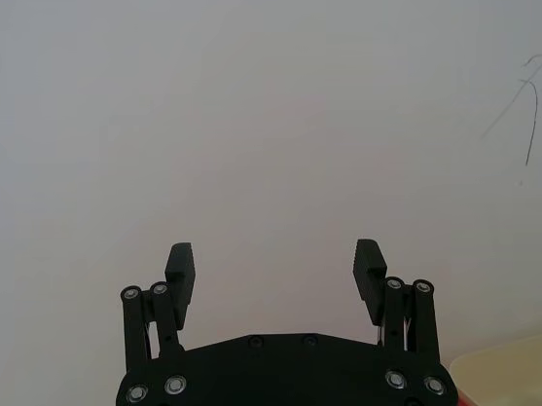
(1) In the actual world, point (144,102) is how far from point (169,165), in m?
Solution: 0.062m.
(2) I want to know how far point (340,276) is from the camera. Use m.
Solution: 0.450m.
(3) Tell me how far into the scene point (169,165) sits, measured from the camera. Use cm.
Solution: 37.1cm.
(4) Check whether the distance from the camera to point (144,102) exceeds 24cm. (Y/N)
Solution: Y.
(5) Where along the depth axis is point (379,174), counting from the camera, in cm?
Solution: 43.5cm.
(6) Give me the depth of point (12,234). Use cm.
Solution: 33.9cm.
